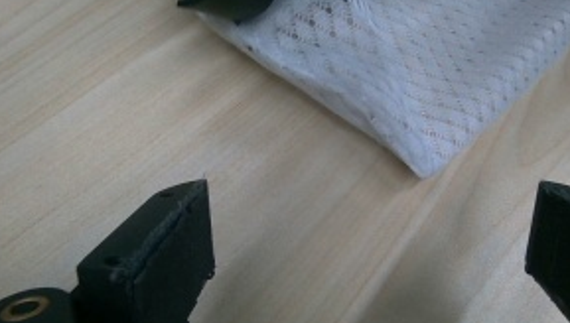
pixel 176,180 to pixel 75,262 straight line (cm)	3.4
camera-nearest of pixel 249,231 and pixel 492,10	pixel 249,231
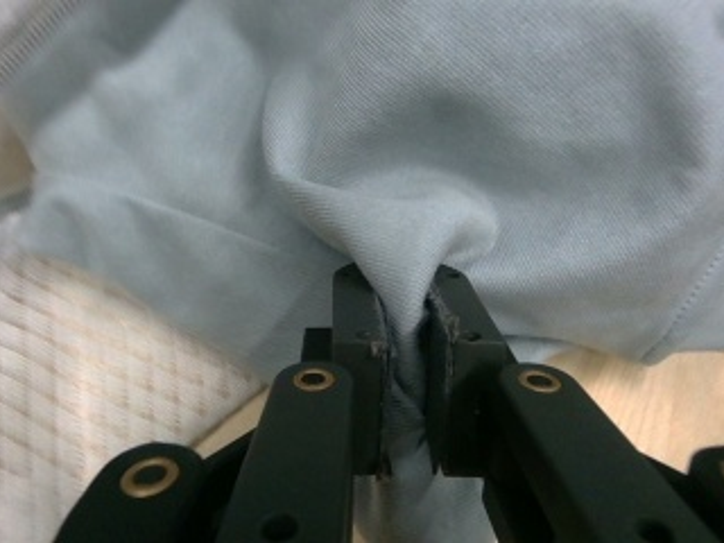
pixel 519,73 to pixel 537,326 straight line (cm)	5.1
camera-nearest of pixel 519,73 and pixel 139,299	pixel 519,73
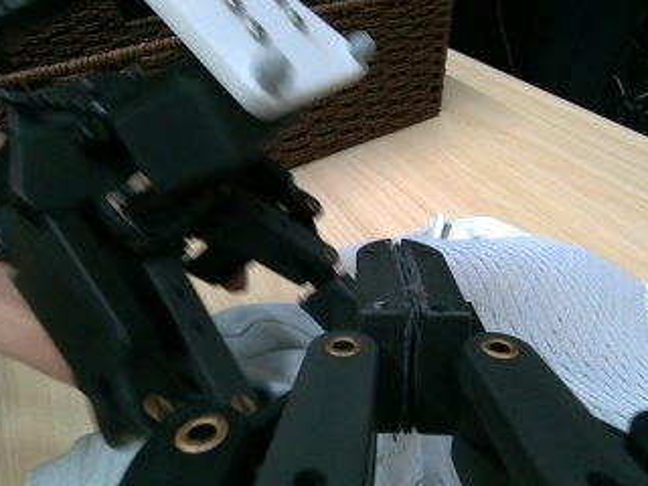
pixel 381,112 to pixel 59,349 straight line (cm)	35.5
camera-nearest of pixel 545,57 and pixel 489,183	pixel 489,183
